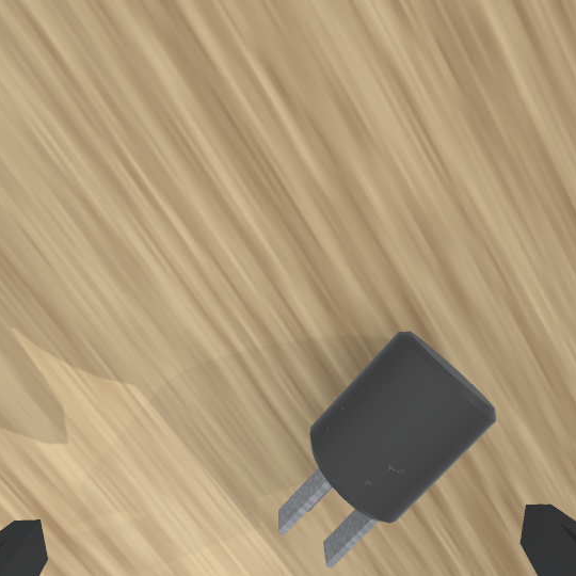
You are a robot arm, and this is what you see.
### how far to strafe and how far to raise or lower to aim at the plug
Right by 0.019 metres, up by 0.019 metres

### Is the spot at column 499, row 340 less than 0.1 metres away from the gripper tips or not?
[A] No
[B] Yes
B

### how far sideways is the spot at column 210, row 541 from the tool tip
Left by 0.019 metres

### how far to the spot at column 328, row 432 from the fingertips
[A] 0.040 metres
[B] 0.161 metres
[C] 0.080 metres
[D] 0.020 metres
D

### What is the projected distance from the fingertips to the spot at column 210, row 541 along the approach direction?
[A] 0.023 metres
[B] 0.037 metres
A

